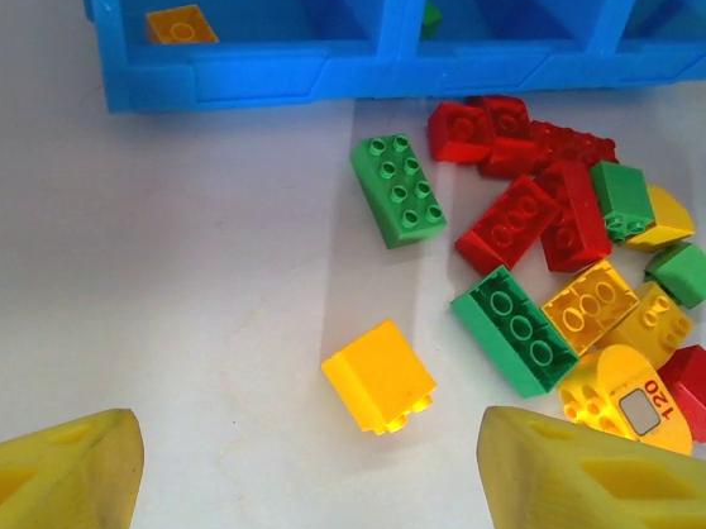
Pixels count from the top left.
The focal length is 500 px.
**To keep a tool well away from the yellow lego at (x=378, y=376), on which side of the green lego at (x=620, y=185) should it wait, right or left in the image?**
right

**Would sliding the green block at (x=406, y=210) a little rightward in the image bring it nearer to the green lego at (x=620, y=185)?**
yes

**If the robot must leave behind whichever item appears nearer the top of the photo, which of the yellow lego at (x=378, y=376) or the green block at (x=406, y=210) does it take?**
the yellow lego

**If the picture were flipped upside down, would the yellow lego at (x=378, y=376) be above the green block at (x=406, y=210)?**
yes

